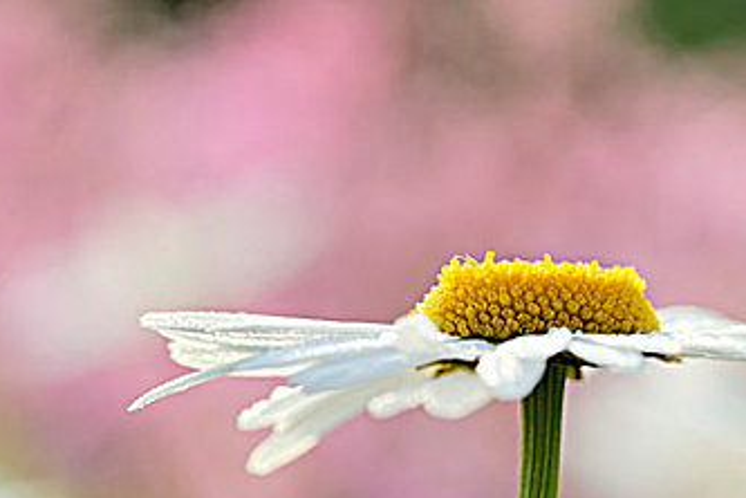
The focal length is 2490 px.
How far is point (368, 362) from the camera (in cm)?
15.9
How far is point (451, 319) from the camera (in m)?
0.17
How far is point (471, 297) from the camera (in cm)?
17.5
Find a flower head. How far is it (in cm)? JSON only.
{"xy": [480, 348], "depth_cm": 16.5}
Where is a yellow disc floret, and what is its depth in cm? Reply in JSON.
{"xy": [536, 299], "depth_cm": 17.5}
